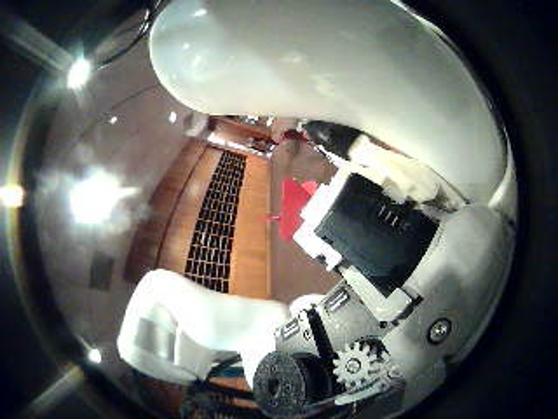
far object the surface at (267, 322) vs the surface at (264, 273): The surface at (264, 273).
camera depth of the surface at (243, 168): 3.77 metres.
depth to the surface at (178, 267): 2.20 metres.
